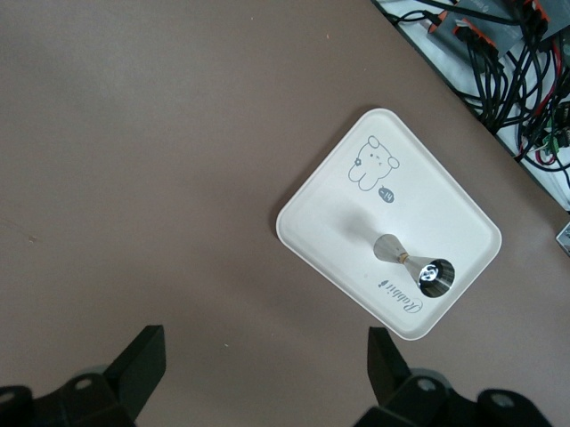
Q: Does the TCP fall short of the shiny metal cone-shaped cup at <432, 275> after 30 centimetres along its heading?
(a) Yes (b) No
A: b
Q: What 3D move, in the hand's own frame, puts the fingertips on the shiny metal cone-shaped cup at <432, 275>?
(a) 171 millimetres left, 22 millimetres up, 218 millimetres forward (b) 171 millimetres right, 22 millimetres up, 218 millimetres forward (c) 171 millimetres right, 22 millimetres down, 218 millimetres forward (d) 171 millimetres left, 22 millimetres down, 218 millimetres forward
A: c
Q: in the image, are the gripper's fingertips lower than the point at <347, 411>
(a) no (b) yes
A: a
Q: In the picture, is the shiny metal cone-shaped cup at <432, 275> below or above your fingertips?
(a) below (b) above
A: b
